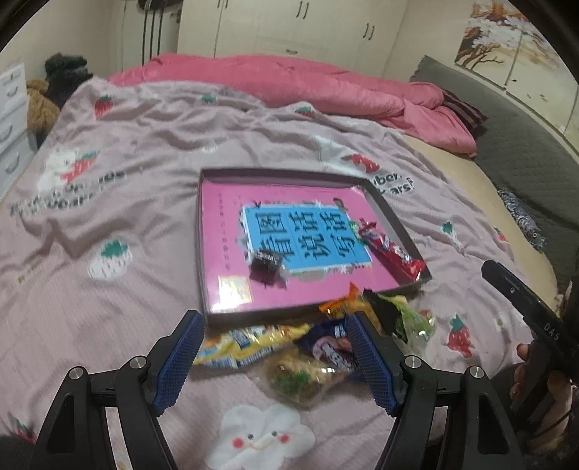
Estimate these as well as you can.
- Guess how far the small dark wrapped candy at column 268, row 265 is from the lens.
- 0.249 metres
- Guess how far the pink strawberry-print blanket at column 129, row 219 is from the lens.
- 0.253 metres
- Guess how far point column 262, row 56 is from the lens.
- 1.024 metres
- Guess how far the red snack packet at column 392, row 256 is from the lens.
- 0.311 metres
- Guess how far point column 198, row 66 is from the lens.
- 0.619 metres
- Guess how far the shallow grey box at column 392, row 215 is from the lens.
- 0.375 metres
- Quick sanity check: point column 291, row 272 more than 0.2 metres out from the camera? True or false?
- true
